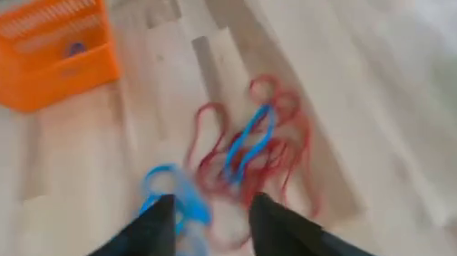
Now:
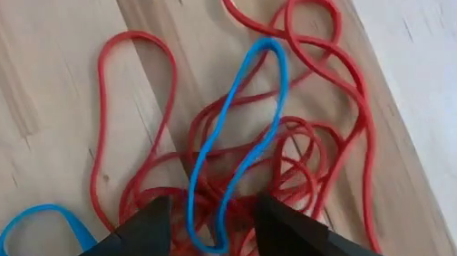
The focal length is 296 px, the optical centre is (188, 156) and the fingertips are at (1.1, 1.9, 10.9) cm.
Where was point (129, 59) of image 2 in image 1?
[209, 113]
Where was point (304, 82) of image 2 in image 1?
[282, 125]
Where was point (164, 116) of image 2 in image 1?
[221, 135]
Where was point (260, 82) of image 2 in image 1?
[264, 124]
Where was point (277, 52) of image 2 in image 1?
[272, 113]
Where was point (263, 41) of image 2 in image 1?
[265, 108]
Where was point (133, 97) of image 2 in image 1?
[210, 128]
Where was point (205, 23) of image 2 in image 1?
[242, 100]
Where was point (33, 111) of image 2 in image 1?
[166, 131]
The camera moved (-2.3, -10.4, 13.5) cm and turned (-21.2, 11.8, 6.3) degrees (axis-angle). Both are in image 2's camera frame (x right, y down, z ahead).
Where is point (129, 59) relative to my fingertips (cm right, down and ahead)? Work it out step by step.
Same point in image 1: (209, 113)
Lens distortion: small
With the camera's turn undone = (209, 113) rotated by (21.2, -11.8, -6.3) degrees = (133, -11)
Shift in y = -11 − 59 = -70 px
Pixels from centre = -11 − 156 = -167 px
Depth = (focal length × move down − pixels from centre × move ahead) / shift = (296 × (-10.4) − (-167) × 13.5) / (-70) = (-3078.4 − (-2254.5)) / (-70) = -823.9 / (-70) = 11.8 cm
Right of the camera = (x − centre x) × depth / focal length = (129 − 188) × 11.8 / 296 = -2.4 cm
Down from the camera = (y − centre y) × depth / focal length = (59 − 156) × 11.8 / 296 = -3.9 cm
Offset = (right, down, depth) − fingertips = (-2.4, -3.9, 11.8) − (1.1, 1.9, 10.9) = (-3.5, -5.8, 0.9) cm
Between the fingers? no
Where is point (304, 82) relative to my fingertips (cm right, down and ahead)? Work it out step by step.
Same point in image 1: (282, 125)
Lens distortion: small
With the camera's turn undone = (282, 125) rotated by (21.2, -11.8, -6.3) degrees = (214, 0)
Shift in x = 214 − 304 = -90 px
Pixels from centre = 214 − 188 = 26 px
Depth = (focal length × move right − pixels from centre × move ahead) / shift = (296 × (-2.3) − 26 × 13.5) / (-90) = (-680.8 − 351) / (-90) = -1031.8 / (-90) = 11.5 cm
Right of the camera = (x − centre x) × depth / focal length = (304 − 188) × 11.5 / 296 = 4.5 cm
Down from the camera = (y − centre y) × depth / focal length = (82 − 156) × 11.5 / 296 = -2.9 cm
Offset = (right, down, depth) − fingertips = (4.5, -2.9, 11.5) − (1.1, 1.9, 10.9) = (3.4, -4.8, 0.6) cm
Between the fingers? no
